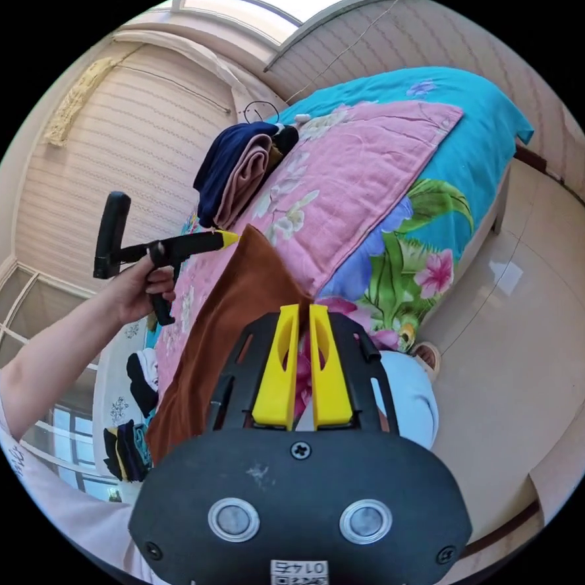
Report the depth difference of point (147, 203) with respect to point (244, 271).
Options: 189.2 centimetres | 133.2 centimetres
Answer: 133.2 centimetres
Report the depth difference of point (285, 180) with respect to point (408, 336).
Options: 67.4 centimetres | 16.8 centimetres | 33.7 centimetres | 8.4 centimetres
Answer: 16.8 centimetres
Report the depth difference of point (302, 284) with respect to point (363, 294).
Options: 2.3 centimetres | 3.9 centimetres
Answer: 3.9 centimetres
